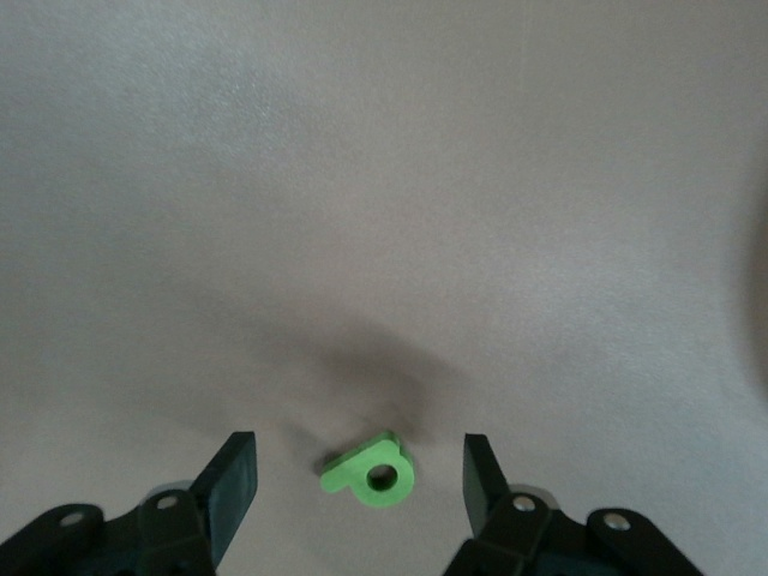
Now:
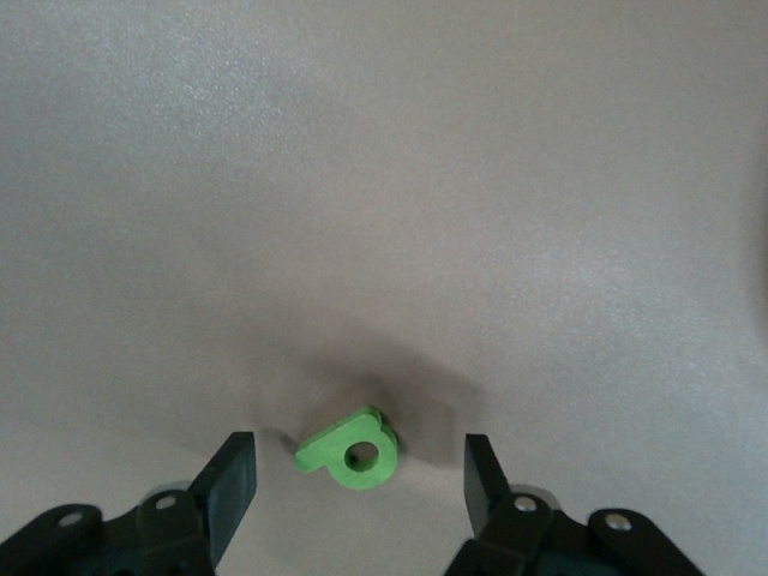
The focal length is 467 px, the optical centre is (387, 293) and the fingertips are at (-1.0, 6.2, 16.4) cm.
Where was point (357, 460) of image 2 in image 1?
[378, 481]
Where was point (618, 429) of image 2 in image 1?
[614, 425]
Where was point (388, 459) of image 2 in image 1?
[405, 479]
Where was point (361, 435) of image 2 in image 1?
[382, 458]
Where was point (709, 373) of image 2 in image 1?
[695, 371]
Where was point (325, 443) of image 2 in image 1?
[349, 466]
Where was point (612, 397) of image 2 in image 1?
[607, 395]
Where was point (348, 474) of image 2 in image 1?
[369, 494]
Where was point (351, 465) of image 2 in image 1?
[372, 485]
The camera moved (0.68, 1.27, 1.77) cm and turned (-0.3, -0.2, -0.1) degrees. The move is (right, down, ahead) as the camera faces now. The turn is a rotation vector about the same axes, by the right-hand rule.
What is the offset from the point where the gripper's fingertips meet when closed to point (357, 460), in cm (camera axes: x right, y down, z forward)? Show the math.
Same point in image 1: (378, 481)
Lens distortion: small
With the camera's turn undone = (378, 481) rotated by (0.3, 0.2, 0.1) degrees = (379, 478)
Shift in x = 379 − 357 = 22 px
Pixels from centre = 379 − 387 = -8 px
Depth = (focal length × move right − pixels from centre × move ahead) / shift = (467 × 0.68 − (-8) × 1.77) / 22 = (317.56 − (-14.16)) / 22 = 331.72 / 22 = 15.1 cm
Right of the camera = (x − centre x) × depth / focal length = (357 − 387) × 15.1 / 467 = -1.0 cm
Down from the camera = (y − centre y) × depth / focal length = (460 − 293) × 15.1 / 467 = 5.4 cm
Offset = (right, down, depth) − fingertips = (-1.0, 5.4, 15.1) − (-1.0, 6.2, 16.4) = (0.0, -0.8, -1.3) cm
Would the fingertips close on that exact spot? yes
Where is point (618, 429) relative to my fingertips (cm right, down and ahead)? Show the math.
Same point in image 1: (614, 425)
Lens distortion: small
With the camera's turn undone = (614, 425) rotated by (0.3, 0.2, 0.1) degrees = (615, 423)
Shift in y = 423 − 429 = -6 px, too small to triangulate
Depth by eye ≈ 15.9 cm
Right of the camera = (x − centre x) × depth / focal length = (618 − 387) × 15.9 / 467 = 7.9 cm
Down from the camera = (y − centre y) × depth / focal length = (429 − 293) × 15.9 / 467 = 4.6 cm
Offset = (right, down, depth) − fingertips = (7.9, 4.6, 15.9) − (-1.0, 6.2, 16.4) = (8.9, -1.6, -0.5) cm
Would the fingertips close on that exact spot? no
